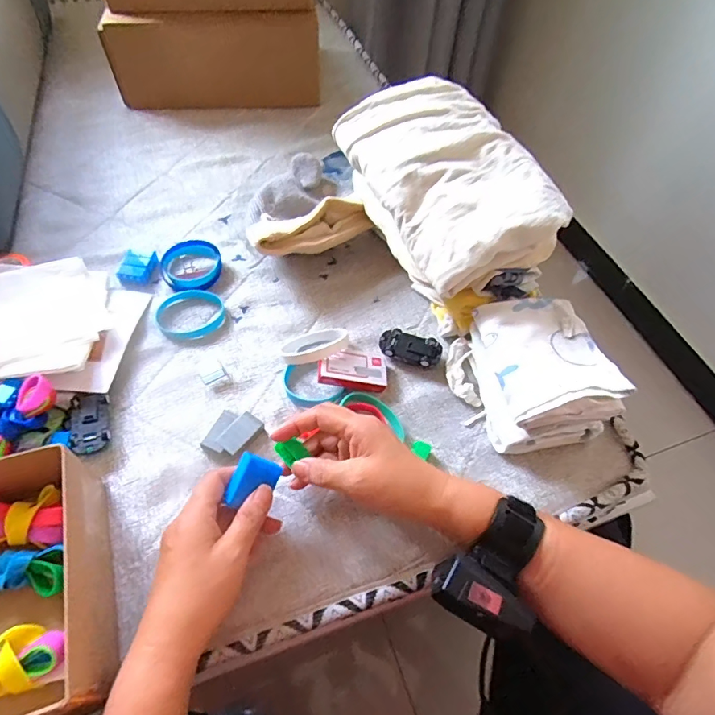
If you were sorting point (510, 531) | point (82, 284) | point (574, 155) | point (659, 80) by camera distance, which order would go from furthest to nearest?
point (574, 155)
point (659, 80)
point (82, 284)
point (510, 531)

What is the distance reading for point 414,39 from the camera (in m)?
1.172

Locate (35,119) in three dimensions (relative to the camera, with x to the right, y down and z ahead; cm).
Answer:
(-48.6, -35.9, 70.0)

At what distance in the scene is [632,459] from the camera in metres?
0.435

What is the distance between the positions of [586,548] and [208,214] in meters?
0.558

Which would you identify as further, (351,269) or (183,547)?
(351,269)

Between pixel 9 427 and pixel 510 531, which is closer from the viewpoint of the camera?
pixel 510 531

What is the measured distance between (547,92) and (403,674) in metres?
1.190

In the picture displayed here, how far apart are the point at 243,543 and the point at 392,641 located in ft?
1.739

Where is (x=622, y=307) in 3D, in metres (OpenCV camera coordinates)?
(0.649, -0.121, 1.137)

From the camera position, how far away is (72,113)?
2.355 ft

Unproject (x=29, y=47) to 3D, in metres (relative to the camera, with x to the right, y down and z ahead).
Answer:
(-0.497, -0.469, 0.702)

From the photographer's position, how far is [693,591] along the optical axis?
300mm

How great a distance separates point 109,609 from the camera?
0.347 m

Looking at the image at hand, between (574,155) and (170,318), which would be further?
(574,155)

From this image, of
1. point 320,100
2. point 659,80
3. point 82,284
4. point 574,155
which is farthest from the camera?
point 574,155

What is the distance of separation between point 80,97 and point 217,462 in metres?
0.687

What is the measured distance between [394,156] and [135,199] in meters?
0.372

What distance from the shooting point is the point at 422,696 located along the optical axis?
69.3 cm

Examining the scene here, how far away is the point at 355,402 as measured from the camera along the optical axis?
1.485ft

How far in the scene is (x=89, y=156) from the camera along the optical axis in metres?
0.659

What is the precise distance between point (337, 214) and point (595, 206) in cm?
73.6

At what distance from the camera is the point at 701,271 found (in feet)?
2.464
